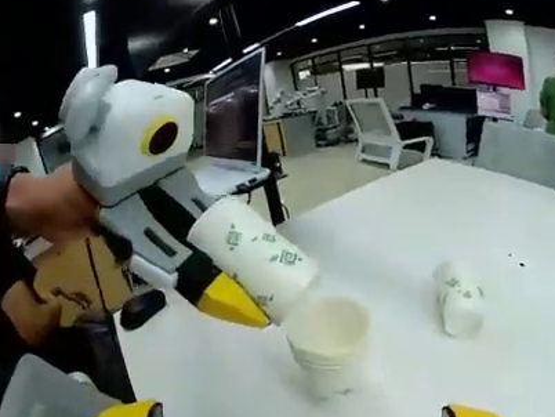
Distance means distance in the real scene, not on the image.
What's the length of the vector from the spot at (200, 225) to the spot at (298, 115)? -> About 504.8 centimetres.
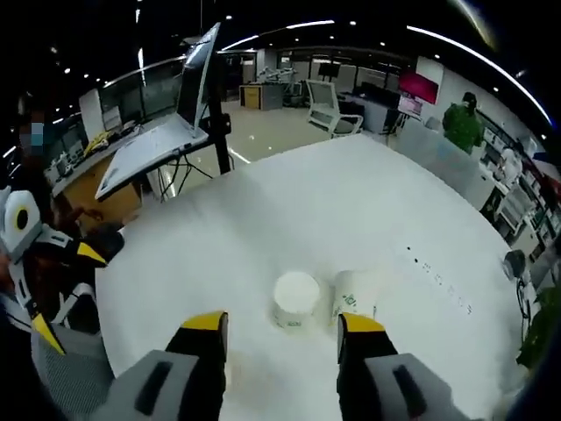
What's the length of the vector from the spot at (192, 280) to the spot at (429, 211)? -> About 63.0 centimetres.
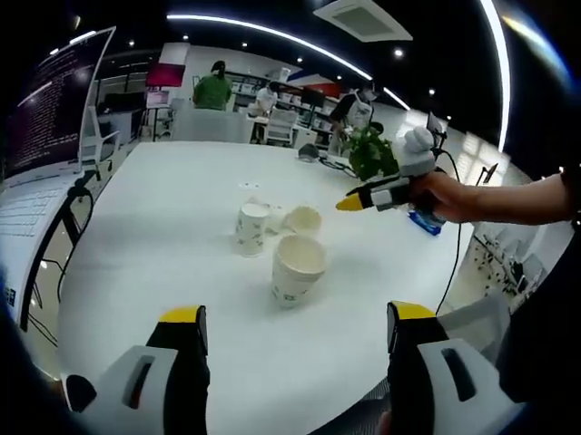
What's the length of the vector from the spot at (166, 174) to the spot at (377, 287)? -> About 69.4 centimetres.
